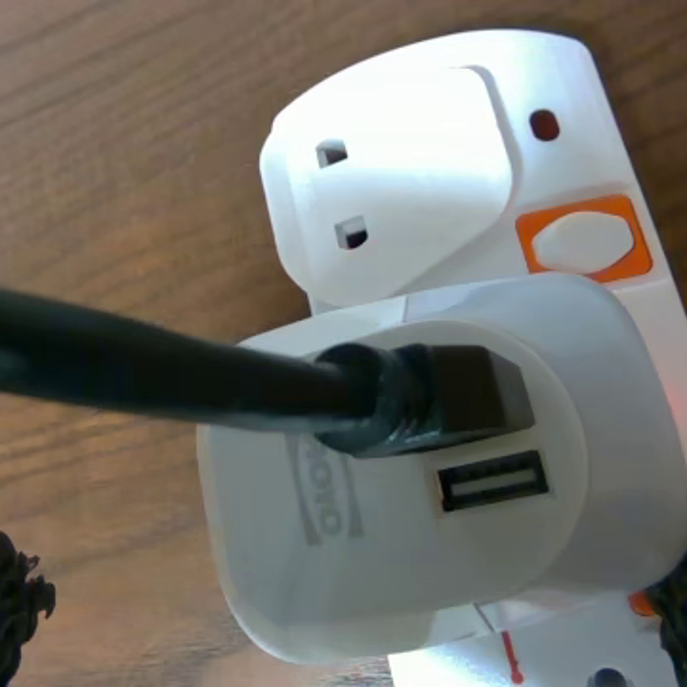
Right now, the white adapter at <369, 546> is 1.7 centimetres from the gripper tips.
